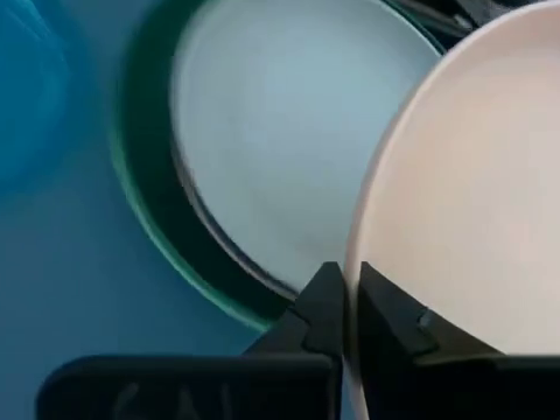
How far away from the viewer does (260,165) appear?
208 millimetres

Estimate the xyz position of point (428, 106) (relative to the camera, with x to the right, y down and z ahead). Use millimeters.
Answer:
(49, -34, 121)

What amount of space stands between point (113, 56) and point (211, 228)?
13.7cm

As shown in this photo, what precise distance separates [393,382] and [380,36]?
0.831 ft

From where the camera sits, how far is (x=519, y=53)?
0.130 meters

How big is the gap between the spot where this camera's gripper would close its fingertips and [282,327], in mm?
44

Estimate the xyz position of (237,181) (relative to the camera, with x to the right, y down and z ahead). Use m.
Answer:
(-0.021, -0.015, 0.197)

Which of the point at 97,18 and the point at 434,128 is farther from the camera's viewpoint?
the point at 97,18

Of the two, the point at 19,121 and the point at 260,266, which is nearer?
the point at 260,266

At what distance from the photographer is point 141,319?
0.194 meters

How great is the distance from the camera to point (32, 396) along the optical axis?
169 millimetres

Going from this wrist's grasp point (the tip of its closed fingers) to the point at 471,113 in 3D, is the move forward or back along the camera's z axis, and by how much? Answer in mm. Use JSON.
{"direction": "forward", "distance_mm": 21}

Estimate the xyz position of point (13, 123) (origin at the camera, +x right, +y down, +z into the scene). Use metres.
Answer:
(-0.138, -0.045, 0.206)

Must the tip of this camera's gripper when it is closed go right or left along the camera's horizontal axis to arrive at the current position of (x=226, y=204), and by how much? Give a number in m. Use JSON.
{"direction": "left", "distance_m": 0.043}

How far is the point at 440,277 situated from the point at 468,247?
1.6 cm

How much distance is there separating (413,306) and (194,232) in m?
0.127

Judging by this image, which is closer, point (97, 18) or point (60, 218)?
point (60, 218)

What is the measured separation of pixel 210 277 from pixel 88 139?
11.0 cm

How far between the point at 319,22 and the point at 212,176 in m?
0.134

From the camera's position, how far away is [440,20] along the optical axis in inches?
14.19

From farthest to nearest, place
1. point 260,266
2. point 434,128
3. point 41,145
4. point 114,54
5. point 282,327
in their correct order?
point 114,54, point 41,145, point 260,266, point 434,128, point 282,327

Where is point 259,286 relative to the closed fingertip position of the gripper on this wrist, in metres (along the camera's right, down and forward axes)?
(-0.027, 0.018, 0.078)

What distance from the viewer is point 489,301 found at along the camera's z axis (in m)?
0.135

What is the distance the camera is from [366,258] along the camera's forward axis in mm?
113

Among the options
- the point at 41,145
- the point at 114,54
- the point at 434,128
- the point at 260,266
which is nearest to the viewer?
the point at 434,128

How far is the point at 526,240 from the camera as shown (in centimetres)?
14.0

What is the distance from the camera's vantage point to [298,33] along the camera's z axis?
242mm
